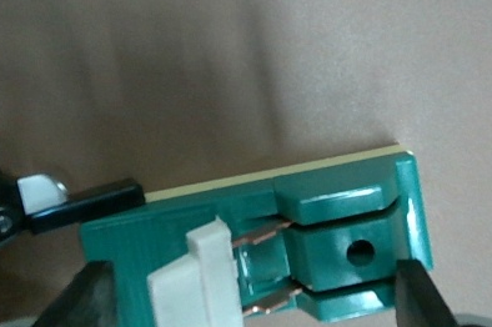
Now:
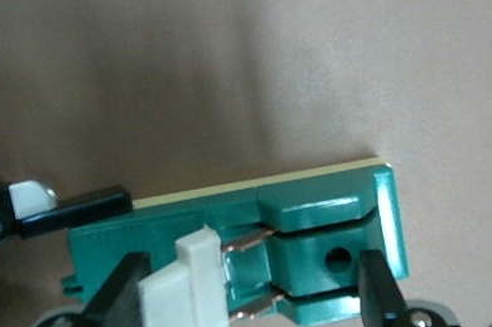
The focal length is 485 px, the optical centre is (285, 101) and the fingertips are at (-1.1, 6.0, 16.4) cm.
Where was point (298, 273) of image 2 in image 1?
[319, 267]
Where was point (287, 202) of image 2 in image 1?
[306, 193]
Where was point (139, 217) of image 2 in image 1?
[151, 211]
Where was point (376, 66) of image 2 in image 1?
[395, 50]
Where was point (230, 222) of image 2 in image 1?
[246, 215]
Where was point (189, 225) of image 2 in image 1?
[204, 218]
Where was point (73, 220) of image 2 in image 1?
[84, 214]
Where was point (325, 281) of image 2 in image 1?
[347, 275]
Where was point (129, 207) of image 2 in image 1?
[141, 200]
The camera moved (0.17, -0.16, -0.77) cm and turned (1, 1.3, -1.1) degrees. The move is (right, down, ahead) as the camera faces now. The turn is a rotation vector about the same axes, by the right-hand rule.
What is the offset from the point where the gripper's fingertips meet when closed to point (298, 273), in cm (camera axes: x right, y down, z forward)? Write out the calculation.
In image 1: (319, 267)
Lens distortion: small
Corrected for the turn = (319, 267) rotated by (-1, -1.3, 1.1) degrees = (305, 277)
Shift in x = 305 − 298 = 7 px, too small to triangulate
Estimated depth ≈ 15.7 cm
Right of the camera = (x − centre x) × depth / focal length = (298 − 285) × 15.7 / 485 = 0.4 cm
Down from the camera = (y − centre y) × depth / focal length = (273 − 101) × 15.7 / 485 = 5.6 cm
From the fingertips = (right, down, depth) − fingertips = (0.4, 5.6, 15.7) − (-1.1, 6.0, 16.4) = (1.5, -0.4, -0.7) cm
Between the fingers? yes
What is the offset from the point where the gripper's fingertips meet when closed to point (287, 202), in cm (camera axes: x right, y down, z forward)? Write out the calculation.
In image 1: (306, 193)
Lens distortion: small
Corrected for the turn = (306, 193) rotated by (-1, -1.3, 1.1) degrees = (293, 202)
Shift in x = 293 − 287 = 6 px, too small to triangulate
Estimated depth ≈ 16.2 cm
Right of the camera = (x − centre x) × depth / focal length = (287 − 285) × 16.2 / 485 = 0.1 cm
Down from the camera = (y − centre y) × depth / focal length = (202 − 101) × 16.2 / 485 = 3.4 cm
From the fingertips = (right, down, depth) − fingertips = (0.1, 3.4, 16.2) − (-1.1, 6.0, 16.4) = (1.2, -2.6, -0.2) cm
Between the fingers? no
